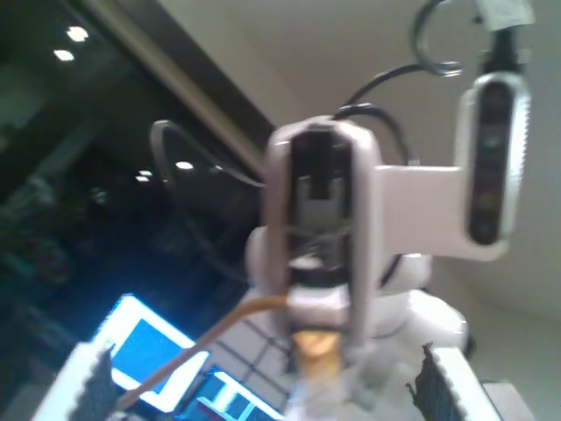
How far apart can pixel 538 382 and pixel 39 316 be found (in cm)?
247.6

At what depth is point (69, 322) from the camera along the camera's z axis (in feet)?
8.61

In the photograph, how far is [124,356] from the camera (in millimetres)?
1983

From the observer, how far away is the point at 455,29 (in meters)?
1.79

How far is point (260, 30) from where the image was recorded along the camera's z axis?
259.6 centimetres

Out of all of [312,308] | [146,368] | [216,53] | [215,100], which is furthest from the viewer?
[215,100]

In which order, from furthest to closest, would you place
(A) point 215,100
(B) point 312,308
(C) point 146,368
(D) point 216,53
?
(A) point 215,100
(D) point 216,53
(C) point 146,368
(B) point 312,308

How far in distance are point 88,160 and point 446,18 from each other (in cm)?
185.6

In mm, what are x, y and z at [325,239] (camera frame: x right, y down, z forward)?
(23, 13, 283)

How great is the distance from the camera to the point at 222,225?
301.5 cm

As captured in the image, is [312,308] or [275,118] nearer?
[312,308]

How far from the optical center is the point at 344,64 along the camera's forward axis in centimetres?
242.0

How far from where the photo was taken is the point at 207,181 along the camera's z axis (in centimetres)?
295.6

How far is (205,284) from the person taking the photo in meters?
3.02

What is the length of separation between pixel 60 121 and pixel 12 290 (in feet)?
2.80

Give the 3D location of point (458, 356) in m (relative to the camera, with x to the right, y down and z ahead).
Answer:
(0.038, 0.031, 0.116)

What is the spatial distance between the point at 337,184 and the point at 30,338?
2.39 m

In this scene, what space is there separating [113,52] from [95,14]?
0.793ft

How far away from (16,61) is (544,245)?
2.65 m

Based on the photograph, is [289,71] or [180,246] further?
[180,246]

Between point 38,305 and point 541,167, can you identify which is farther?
point 38,305

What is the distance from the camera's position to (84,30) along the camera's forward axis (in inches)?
107.68

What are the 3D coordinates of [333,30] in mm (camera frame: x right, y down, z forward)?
(222, -787, 2299)
